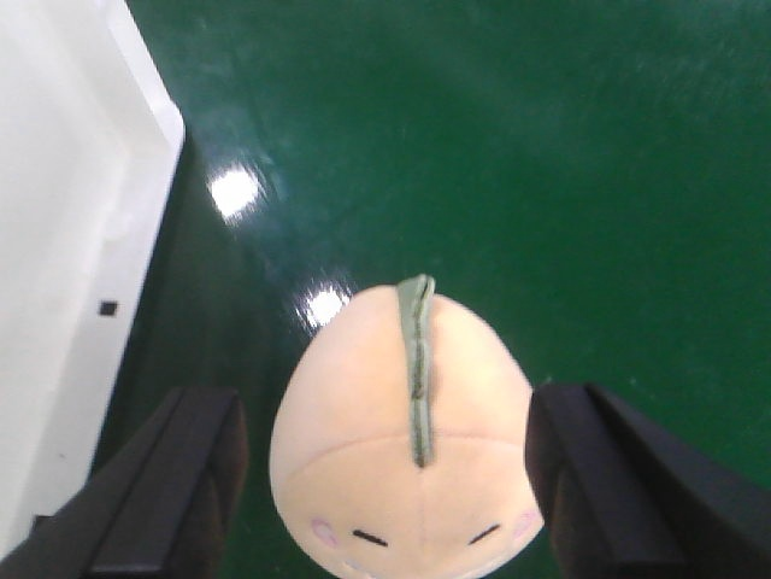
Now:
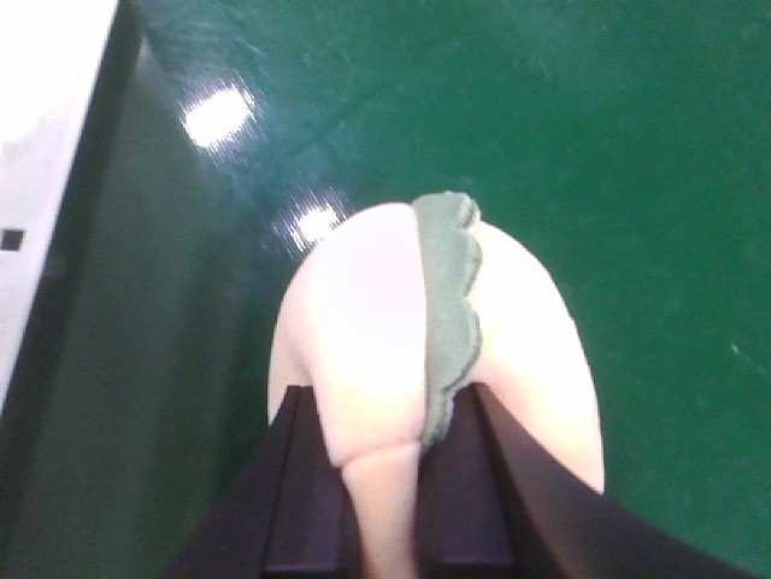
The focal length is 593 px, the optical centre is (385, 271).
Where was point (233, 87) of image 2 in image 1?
[265, 197]
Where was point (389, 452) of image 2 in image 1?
[386, 435]
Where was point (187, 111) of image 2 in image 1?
[237, 218]
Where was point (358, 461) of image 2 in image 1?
[368, 440]
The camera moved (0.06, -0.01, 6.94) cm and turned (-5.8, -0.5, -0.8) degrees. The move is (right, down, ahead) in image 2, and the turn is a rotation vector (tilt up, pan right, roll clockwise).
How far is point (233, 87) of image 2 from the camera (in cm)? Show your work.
In image 1: (265, 197)
Lens distortion: small
Without the rotation = (265, 197) rotated by (5.8, 0.5, 0.8) degrees = (270, 134)
Disparity in y = 134 - 87 = 47 px
Pixels from centre = 134 - 271 = -137 px
Depth = (focal length · move down - pixels from centre · move ahead) / disparity = (593 · (-0.01) - (-137) · 6.94) / 47 = (-5.93 - (-950.78)) / 47 = 944.85 / 47 = 20.1 cm
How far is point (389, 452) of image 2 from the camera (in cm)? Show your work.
In image 1: (386, 435)
Lens distortion: small
Without the rotation = (386, 435) rotated by (5.8, 0.5, 0.8) degrees = (389, 372)
Disparity in y = 372 - 452 = -80 px
Pixels from centre = 372 - 271 = 101 px
Depth = (focal length · move down - pixels from centre · move ahead) / disparity = (593 · (-0.01) - 101 · 6.94) / (-80) = (-5.93 - 700.94) / (-80) = -706.87 / (-80) = 8.8 cm
